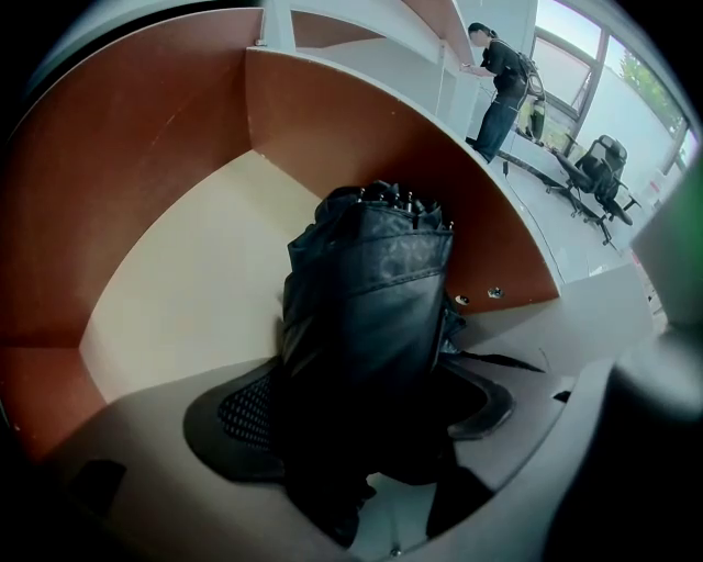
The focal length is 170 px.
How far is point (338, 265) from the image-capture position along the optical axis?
0.077 m

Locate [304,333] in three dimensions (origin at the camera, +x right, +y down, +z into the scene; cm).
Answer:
(-2.8, 2.9, 8.4)

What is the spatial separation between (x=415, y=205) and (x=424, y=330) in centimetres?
6.7

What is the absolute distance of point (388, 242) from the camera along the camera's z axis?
7.6 cm

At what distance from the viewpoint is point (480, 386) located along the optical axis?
0.062 m

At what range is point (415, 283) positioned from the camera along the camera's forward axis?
0.078 m

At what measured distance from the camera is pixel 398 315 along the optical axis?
76 millimetres

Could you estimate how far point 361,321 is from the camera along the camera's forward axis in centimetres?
7.5

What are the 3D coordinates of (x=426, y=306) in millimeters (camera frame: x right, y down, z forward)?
(35, 14, 78)

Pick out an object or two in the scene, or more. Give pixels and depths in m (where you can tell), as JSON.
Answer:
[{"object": "folded black umbrella", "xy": [368, 285], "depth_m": 0.075}, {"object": "open drawer", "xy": [186, 285]}]

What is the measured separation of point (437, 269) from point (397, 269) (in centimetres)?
2.3

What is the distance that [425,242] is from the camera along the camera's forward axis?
3.17 inches

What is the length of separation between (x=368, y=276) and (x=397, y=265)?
0.015 meters

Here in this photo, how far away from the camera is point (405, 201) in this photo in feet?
0.280

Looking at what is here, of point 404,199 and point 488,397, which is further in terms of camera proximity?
point 404,199

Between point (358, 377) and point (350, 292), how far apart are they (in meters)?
0.042
